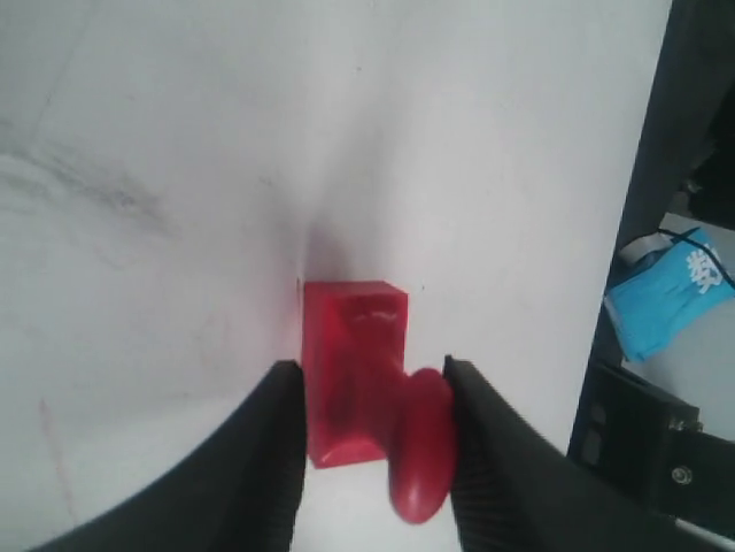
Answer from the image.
The surface at [519, 245] is at a depth of 8.1 inches.
From the viewpoint of this photo, the surface at [298, 23] is 5.2 inches away.
Of the surface at [142, 18] and the surface at [488, 120], the one in front from the camera's view is the surface at [142, 18].
Seen from the camera, the surface at [402, 490] lies at a depth of 3.8 inches.
The depth at the surface at [84, 120] is 4.0 inches.
The distance separating the surface at [402, 490] and the surface at [298, 23] is roughly 4.0 inches.
The estimated depth of the surface at [349, 43] from the camera is 5.6 inches.
